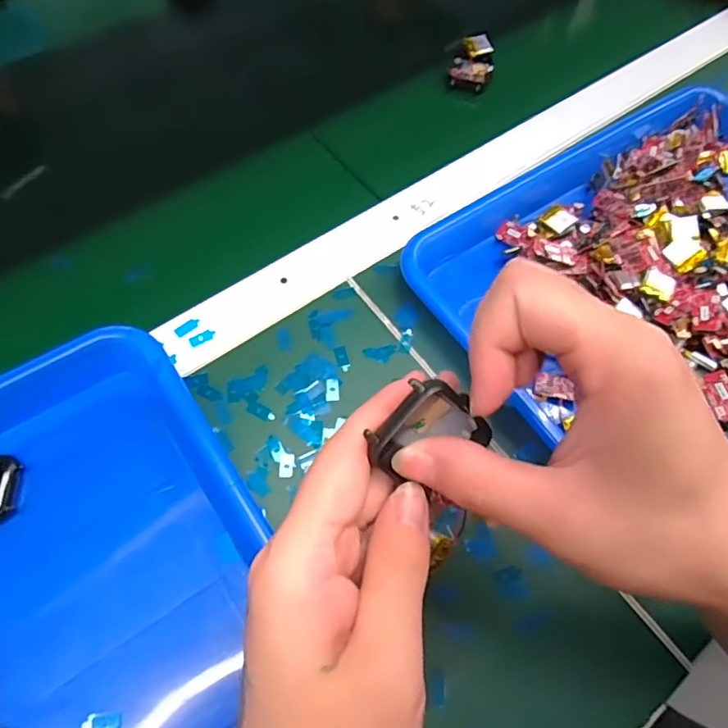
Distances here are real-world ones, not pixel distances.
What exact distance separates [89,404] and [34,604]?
0.107 meters

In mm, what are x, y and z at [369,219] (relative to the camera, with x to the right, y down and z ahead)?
(4, -106, 395)

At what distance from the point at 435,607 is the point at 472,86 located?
0.412m

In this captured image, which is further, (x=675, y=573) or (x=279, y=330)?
(x=279, y=330)

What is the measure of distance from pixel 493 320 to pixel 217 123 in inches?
43.35

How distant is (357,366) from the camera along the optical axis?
0.345 m

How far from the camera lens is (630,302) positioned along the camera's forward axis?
345mm

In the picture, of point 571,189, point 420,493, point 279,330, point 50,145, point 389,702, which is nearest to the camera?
point 389,702

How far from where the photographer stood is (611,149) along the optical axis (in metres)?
0.430

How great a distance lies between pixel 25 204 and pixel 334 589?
39.54 inches

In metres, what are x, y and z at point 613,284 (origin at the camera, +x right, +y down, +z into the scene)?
(0.164, -0.053, 0.353)

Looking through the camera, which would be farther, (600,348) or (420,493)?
(420,493)

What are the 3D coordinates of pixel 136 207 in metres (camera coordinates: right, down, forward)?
(-0.442, -0.305, 1.043)

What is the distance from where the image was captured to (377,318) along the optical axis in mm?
361

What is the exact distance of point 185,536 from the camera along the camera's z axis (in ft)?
0.984

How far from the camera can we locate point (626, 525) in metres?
0.158

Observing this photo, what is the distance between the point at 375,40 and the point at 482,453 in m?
1.274

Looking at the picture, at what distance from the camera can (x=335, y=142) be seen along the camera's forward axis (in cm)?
122.2

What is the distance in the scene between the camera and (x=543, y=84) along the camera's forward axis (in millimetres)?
1246

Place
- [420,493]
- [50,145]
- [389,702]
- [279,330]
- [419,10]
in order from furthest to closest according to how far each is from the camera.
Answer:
[419,10] > [50,145] > [279,330] > [420,493] > [389,702]

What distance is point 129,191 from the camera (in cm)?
102.7

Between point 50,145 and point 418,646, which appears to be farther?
point 50,145

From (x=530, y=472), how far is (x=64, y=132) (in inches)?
40.53
